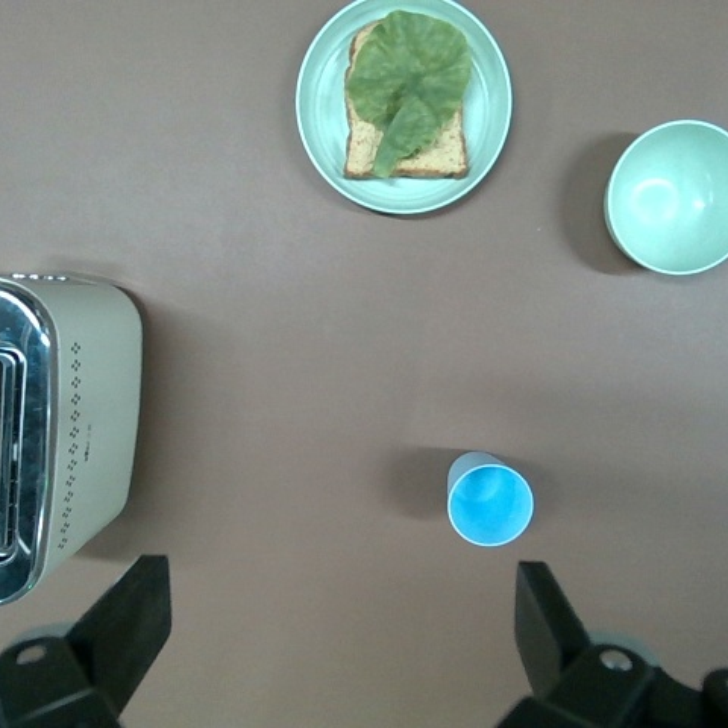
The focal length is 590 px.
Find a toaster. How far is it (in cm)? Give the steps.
Pixel: (17, 364)
Edges: (16, 273), (16, 598)
Span in pixels = 598 - 273 = 325 px
True span: about 24.5 cm
Depth = focal length * true span / span in pixels = 590 * 24.5 / 325 = 44.5 cm
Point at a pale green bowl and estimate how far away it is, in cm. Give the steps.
Pixel: (681, 196)
Edges: (681, 120), (681, 273)
Span in pixels = 273 - 120 = 153 px
True span: about 13.6 cm
Depth = focal length * true span / span in pixels = 590 * 13.6 / 153 = 52.4 cm
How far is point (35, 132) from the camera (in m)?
0.567
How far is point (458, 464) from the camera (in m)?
0.588
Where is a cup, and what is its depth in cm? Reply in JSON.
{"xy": [489, 496], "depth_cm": 59.2}
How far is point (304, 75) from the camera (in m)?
0.544
